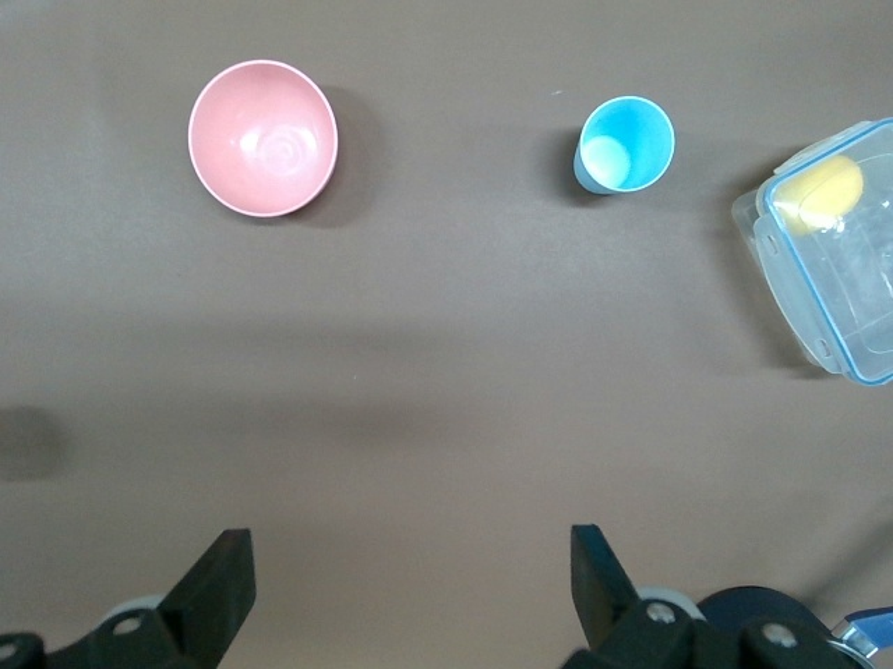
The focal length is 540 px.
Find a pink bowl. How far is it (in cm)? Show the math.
Position in the image: (263, 137)
Opposite edges: (263, 60), (263, 216)
Size in pixels = 216 − 60 = 156 px
Physical size ≈ 13.5 cm
Distance from the camera = focal length × physical size / size in pixels = 540 × 13.5 / 156 = 46.7 cm
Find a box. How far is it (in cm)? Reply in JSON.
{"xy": [830, 279], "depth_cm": 47.1}
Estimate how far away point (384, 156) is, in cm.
52.1
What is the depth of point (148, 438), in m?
0.56
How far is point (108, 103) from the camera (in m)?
0.53
